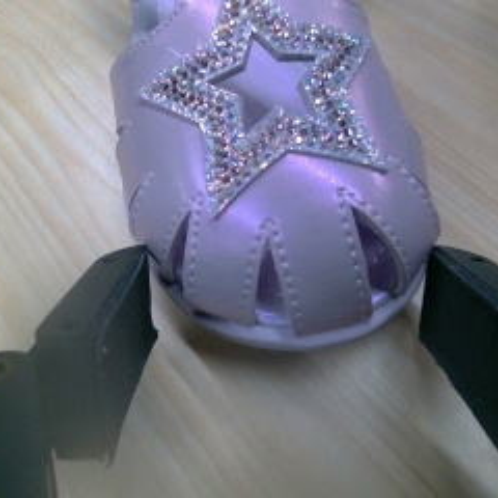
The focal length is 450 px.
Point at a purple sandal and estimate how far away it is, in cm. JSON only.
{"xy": [281, 214], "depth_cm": 7.2}
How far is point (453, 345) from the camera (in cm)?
8.1
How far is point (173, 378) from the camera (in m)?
0.11
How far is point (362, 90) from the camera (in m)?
0.08
